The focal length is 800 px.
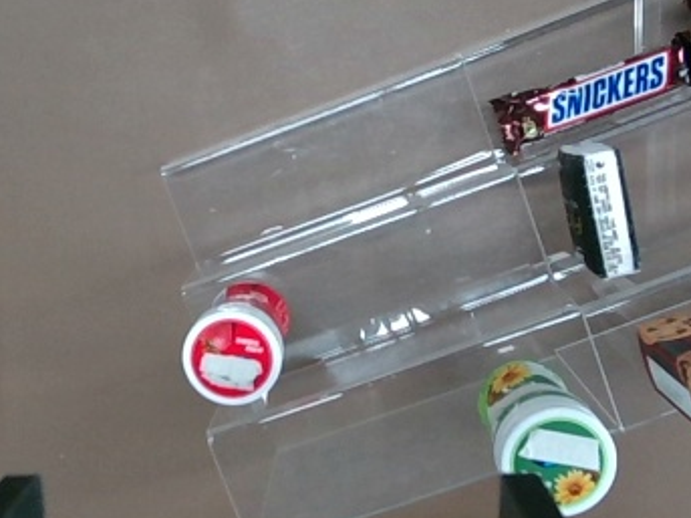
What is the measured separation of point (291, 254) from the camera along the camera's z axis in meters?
0.583

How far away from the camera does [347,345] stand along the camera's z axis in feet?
1.967

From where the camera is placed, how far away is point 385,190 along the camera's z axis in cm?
57.8

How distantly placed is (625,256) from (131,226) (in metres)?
0.344

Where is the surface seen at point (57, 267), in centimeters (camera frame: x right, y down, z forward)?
(-21.5, 0.6, 59.3)

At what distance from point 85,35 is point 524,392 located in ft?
1.290

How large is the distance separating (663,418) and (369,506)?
23.3cm

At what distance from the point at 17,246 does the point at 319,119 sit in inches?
9.61

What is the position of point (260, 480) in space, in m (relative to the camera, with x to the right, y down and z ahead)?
(-0.057, 0.150, 0.551)

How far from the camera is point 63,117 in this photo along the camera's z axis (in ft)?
1.882

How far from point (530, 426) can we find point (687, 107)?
307mm

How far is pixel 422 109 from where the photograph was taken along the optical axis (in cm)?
56.6

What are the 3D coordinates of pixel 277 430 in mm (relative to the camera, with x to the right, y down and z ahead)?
(-50, 125, 593)

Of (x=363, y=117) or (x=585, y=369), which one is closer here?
(x=585, y=369)

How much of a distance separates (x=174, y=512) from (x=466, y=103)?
38.1 centimetres

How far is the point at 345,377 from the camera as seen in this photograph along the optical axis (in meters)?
0.583

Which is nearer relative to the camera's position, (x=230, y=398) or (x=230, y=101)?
(x=230, y=398)

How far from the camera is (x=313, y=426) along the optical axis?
59.7 centimetres

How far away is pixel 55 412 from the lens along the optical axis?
2.015ft

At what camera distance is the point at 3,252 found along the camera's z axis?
0.592 metres

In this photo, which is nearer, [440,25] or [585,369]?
[585,369]
